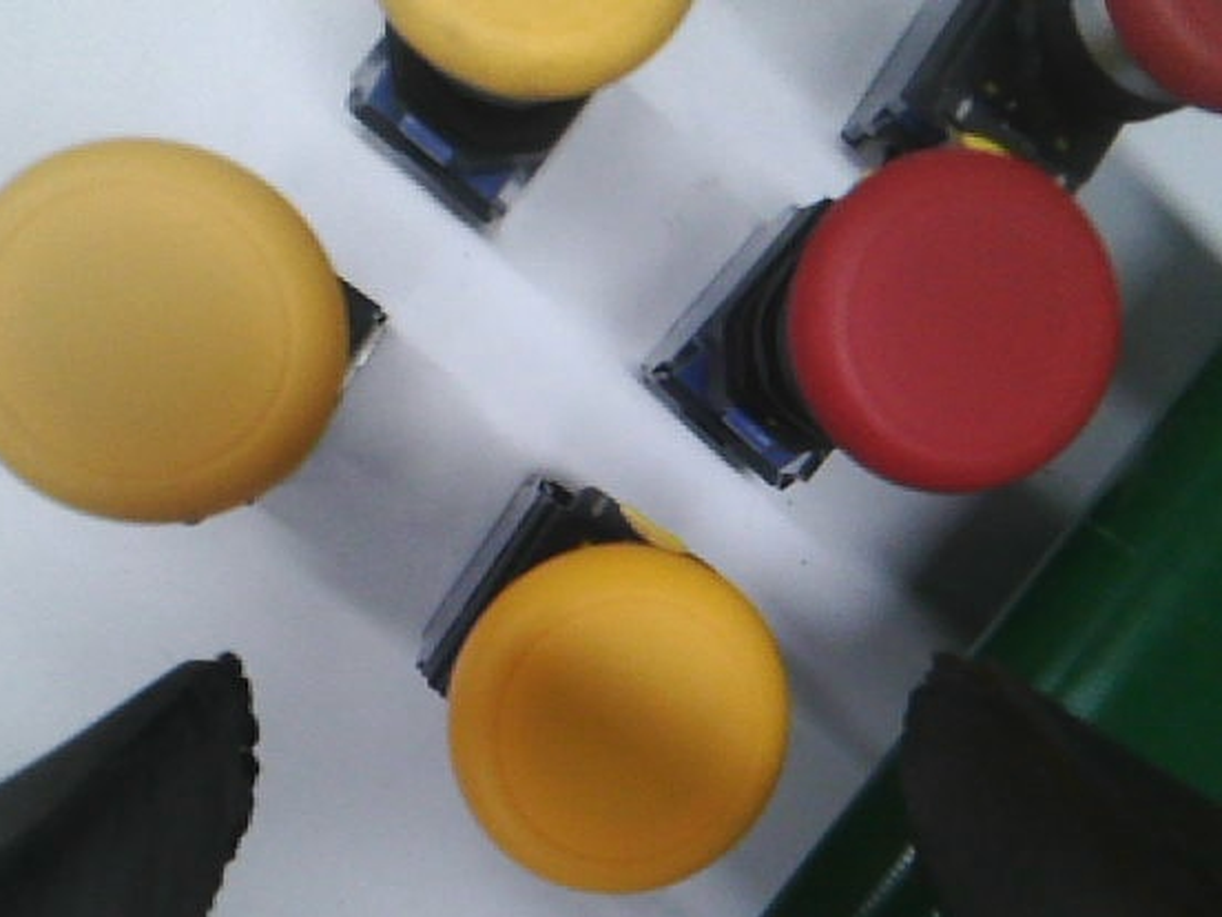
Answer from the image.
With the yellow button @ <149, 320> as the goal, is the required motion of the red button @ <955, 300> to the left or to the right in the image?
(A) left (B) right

A

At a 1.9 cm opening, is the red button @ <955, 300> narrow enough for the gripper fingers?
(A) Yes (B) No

B

